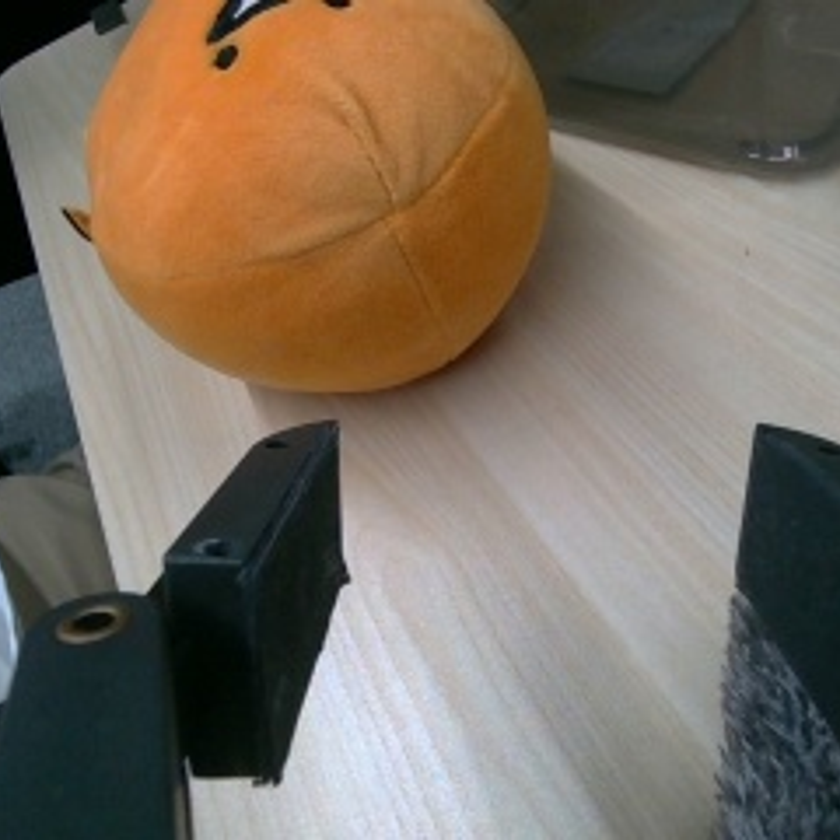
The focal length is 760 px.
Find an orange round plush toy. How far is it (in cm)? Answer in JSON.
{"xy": [309, 183], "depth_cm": 16.0}
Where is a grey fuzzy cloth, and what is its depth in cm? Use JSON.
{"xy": [782, 750], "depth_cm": 10.7}
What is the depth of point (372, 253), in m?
0.169
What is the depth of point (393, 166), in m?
0.161
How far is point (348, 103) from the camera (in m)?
0.158
